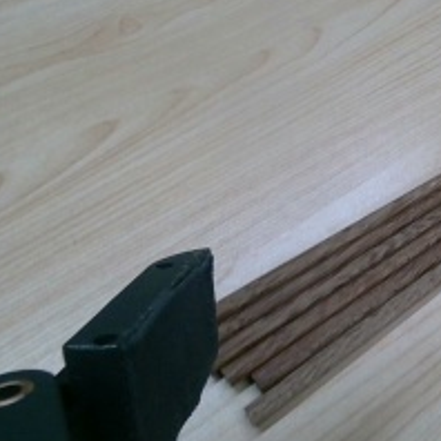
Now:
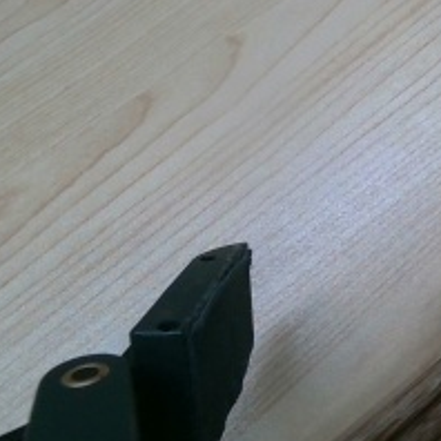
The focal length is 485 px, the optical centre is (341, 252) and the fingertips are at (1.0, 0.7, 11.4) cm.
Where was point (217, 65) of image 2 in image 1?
[306, 41]
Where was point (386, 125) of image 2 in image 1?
[402, 80]
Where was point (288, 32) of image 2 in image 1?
[348, 29]
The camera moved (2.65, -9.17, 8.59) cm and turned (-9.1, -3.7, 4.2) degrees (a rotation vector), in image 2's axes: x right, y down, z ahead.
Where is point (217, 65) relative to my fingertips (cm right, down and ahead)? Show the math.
Same point in image 1: (306, 41)
Lens distortion: small
Corrected for the turn = (306, 41) rotated by (9.1, 3.7, -4.2) degrees = (316, -55)
Disparity in y = -55 - 65 = -120 px
Pixels from centre = -55 - 252 = -307 px
Depth = (focal length * move down - pixels from centre * move ahead) / disparity = (485 * (-9.17) - (-307) * 8.59) / (-120) = (-4447.45 - (-2637.13)) / (-120) = -1810.32 / (-120) = 15.1 cm
Right of the camera = (x - centre x) * depth / focal length = (217 - 341) * 15.1 / 485 = -3.9 cm
Down from the camera = (y - centre y) * depth / focal length = (65 - 252) * 15.1 / 485 = -5.8 cm
Offset = (right, down, depth) - fingertips = (-3.9, -5.8, 15.1) - (1.0, 0.7, 11.4) = (-4.9, -6.5, 3.7) cm
If I closed now, would that point be between the fingertips? no
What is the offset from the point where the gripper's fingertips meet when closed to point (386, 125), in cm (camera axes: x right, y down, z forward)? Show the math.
Same point in image 1: (402, 80)
Lens distortion: small
Corrected for the turn = (402, 80) rotated by (9.1, 3.7, -4.2) degrees = (423, -21)
Disparity in y = -21 - 125 = -146 px
Pixels from centre = -21 - 252 = -273 px
Depth = (focal length * move down - pixels from centre * move ahead) / disparity = (485 * (-9.17) - (-273) * 8.59) / (-146) = (-4447.45 - (-2345.07)) / (-146) = -2102.38 / (-146) = 14.4 cm
Right of the camera = (x - centre x) * depth / focal length = (386 - 341) * 14.4 / 485 = 1.3 cm
Down from the camera = (y - centre y) * depth / focal length = (125 - 252) * 14.4 / 485 = -3.8 cm
Offset = (right, down, depth) - fingertips = (1.3, -3.8, 14.4) - (1.0, 0.7, 11.4) = (0.3, -4.5, 3.0) cm
If I closed now, would that point be between the fingertips? no
